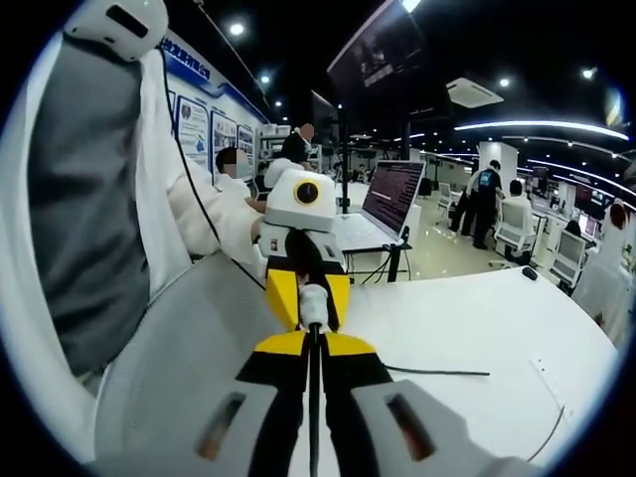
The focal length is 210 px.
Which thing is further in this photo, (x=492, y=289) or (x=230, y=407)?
(x=492, y=289)

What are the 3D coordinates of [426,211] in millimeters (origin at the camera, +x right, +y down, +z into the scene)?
(2603, -702, 4506)

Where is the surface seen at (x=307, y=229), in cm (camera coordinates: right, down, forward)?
(-1.1, -1.2, 22.6)

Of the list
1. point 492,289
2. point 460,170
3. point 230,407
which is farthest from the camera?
point 460,170

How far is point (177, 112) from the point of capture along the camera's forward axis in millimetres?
1286

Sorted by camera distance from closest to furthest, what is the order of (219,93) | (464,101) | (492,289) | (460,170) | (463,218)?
1. (492,289)
2. (219,93)
3. (464,101)
4. (463,218)
5. (460,170)

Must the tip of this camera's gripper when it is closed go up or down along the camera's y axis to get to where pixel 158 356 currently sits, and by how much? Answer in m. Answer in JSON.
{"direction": "down", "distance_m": 0.065}

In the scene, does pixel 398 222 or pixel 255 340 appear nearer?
pixel 255 340

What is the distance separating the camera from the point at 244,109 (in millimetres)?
2907

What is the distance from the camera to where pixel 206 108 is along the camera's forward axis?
68.72 inches

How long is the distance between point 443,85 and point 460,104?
11.645 feet

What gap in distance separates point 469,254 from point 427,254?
770 millimetres

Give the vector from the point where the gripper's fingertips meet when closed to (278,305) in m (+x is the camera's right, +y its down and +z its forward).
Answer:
(-0.033, -0.014, 0.022)

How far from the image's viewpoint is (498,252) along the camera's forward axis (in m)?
2.52

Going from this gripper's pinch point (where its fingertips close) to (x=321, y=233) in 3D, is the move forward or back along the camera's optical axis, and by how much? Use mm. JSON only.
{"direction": "forward", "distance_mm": 105}

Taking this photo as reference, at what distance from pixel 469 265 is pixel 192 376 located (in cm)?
299.2

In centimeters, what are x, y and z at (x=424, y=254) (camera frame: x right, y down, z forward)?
(147.6, 19.8, 262.8)

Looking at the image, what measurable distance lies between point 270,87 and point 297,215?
420.1cm

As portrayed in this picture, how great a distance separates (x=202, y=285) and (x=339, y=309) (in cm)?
22.3

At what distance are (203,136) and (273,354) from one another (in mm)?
2403

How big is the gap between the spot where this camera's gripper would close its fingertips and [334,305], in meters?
0.03

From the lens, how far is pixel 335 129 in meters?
1.39

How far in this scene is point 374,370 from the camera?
2.67 inches

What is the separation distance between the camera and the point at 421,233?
11.450ft

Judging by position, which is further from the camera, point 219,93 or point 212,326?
point 219,93

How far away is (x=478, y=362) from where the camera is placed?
30.4 centimetres

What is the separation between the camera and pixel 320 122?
1198 mm
